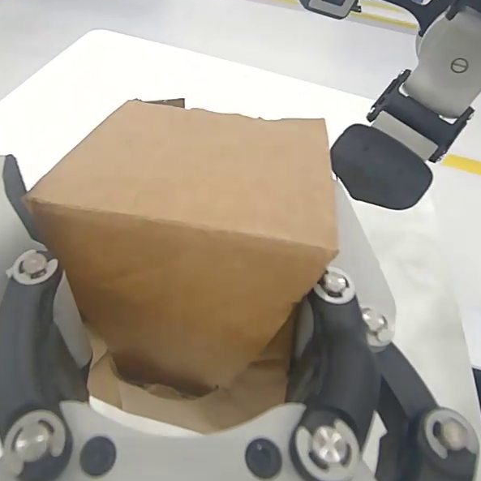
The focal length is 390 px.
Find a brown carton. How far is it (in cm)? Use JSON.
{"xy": [191, 229], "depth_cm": 9.1}
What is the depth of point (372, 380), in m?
0.07
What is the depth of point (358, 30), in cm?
252.8
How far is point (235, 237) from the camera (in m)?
0.09
